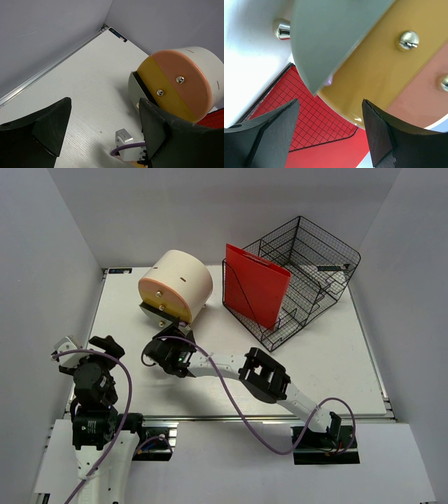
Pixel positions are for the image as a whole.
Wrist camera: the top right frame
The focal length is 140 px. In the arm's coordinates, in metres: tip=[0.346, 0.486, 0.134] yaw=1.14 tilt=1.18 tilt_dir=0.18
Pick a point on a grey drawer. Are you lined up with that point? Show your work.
Grey drawer: pixel (329, 35)
Where the gripper would land if it went straight down: (312, 88)
Error right in the picture ≈ 0.054 m
Error up in the picture ≈ 0.009 m
Picture right, in the arm's axes = (cos(yaw), sin(yaw)) = (cos(1.14), sin(1.14)) = (0.418, 0.909)
Picture up, in the arm's axes = (-sin(yaw), cos(yaw)) = (-0.909, 0.418)
Move = error right × picture right + error up × picture up = 0.054 × (0.418, 0.909) + 0.009 × (-0.909, 0.418) = (0.014, 0.053) m
Target = tip + move = (0.346, 0.486) + (0.014, 0.053) = (0.360, 0.539) m
Length of the move = √(0.014² + 0.053²) = 0.055 m
Lined up (within 0.02 m)? 0.055 ≥ 0.02, so no
